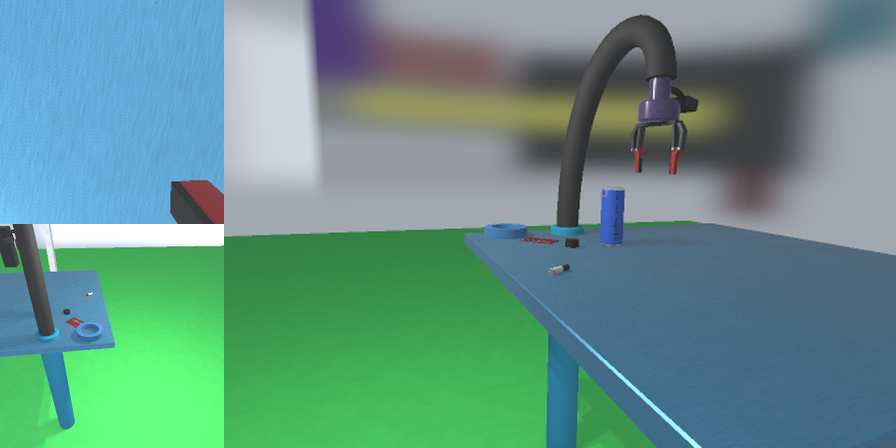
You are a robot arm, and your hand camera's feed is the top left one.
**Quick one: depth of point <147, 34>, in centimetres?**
30.8 centimetres

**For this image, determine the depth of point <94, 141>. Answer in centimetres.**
31.9 centimetres

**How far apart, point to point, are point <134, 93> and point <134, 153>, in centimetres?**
4.0 centimetres

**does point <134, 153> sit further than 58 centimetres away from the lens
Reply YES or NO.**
NO

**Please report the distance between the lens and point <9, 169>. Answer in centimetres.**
31.4 centimetres

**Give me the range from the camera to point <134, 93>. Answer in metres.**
0.316 metres

